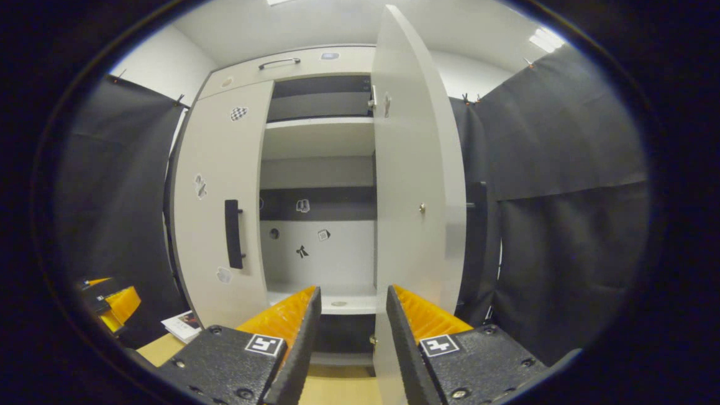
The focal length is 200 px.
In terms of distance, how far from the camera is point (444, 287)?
0.355 ft

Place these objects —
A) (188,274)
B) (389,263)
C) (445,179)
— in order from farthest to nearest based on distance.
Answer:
(188,274) > (389,263) > (445,179)

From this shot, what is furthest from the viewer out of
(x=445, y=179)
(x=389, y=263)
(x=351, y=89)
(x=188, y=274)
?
(x=351, y=89)

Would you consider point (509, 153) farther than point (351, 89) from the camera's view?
Yes

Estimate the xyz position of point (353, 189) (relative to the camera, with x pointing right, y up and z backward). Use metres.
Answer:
(-0.022, 0.049, -0.634)

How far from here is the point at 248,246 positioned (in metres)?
0.339

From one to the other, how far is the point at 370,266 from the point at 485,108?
1.151 metres

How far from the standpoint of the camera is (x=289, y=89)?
1.383 ft

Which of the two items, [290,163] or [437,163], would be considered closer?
[437,163]

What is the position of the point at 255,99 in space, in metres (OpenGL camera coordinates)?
(-0.239, 0.276, -0.357)

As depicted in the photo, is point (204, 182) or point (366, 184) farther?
point (366, 184)

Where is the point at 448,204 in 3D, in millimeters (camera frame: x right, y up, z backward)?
(53, -1, -111)

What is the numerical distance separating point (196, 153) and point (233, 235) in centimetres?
25.5

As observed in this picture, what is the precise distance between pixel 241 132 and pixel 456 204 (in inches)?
16.94

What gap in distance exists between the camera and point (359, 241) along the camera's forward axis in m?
0.632

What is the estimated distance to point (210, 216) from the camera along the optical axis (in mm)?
335

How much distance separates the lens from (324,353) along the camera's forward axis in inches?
16.67

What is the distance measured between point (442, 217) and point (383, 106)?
246 millimetres

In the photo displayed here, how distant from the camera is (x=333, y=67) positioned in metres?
0.369

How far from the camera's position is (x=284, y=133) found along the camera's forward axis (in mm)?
413

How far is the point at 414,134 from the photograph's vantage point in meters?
0.158

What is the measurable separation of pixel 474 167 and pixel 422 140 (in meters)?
0.977

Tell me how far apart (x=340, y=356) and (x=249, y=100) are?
31.86 inches
